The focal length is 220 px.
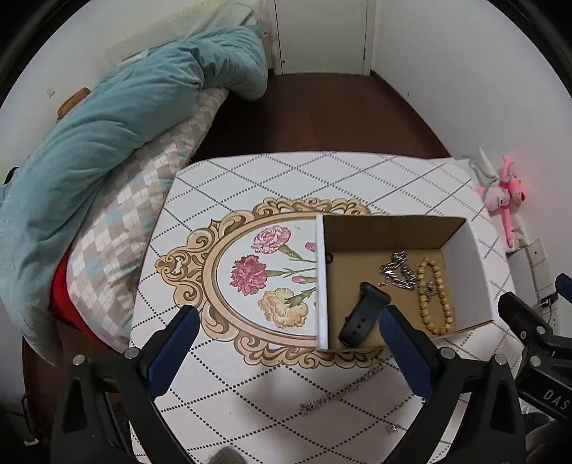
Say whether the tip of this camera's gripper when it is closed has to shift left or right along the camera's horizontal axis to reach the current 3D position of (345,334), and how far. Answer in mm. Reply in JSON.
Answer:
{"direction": "right", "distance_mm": 46}

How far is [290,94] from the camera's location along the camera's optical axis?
1366 millimetres

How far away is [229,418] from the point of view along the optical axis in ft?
0.558

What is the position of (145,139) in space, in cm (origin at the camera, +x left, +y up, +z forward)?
(28.2, 20.5, 33.0)

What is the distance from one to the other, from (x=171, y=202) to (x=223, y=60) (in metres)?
0.514

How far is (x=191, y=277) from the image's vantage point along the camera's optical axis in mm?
252

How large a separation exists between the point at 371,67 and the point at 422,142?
1193 mm

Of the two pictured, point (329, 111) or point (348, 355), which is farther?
point (329, 111)

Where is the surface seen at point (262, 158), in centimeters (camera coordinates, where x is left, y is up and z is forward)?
(4.2, 14.1, 34.4)

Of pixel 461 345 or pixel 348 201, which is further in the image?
pixel 348 201

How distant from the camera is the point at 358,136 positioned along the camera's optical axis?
1.066 metres

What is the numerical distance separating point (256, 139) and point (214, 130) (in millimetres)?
326

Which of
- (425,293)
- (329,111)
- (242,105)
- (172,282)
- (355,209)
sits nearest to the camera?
(425,293)

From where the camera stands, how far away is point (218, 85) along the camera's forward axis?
58.1 cm

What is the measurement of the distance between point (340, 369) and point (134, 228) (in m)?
0.351

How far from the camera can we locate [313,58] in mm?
1487

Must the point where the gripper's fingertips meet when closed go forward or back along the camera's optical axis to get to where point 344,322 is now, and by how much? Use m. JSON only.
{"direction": "forward", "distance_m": 0.085}

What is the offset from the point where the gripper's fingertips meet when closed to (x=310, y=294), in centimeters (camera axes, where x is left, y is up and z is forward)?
(-2.4, -2.2, 10.4)

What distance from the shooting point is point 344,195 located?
29.7cm

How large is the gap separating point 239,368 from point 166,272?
0.154 meters

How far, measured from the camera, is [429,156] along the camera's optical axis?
98.9cm

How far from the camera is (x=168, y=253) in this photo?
27.0 cm

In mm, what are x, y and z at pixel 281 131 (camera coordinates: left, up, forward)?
(40, 620, 1114)

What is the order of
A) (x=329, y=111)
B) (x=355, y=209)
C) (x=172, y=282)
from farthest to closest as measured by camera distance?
1. (x=329, y=111)
2. (x=355, y=209)
3. (x=172, y=282)

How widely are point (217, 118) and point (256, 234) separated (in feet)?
4.453

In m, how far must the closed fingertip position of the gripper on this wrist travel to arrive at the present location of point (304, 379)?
0.121
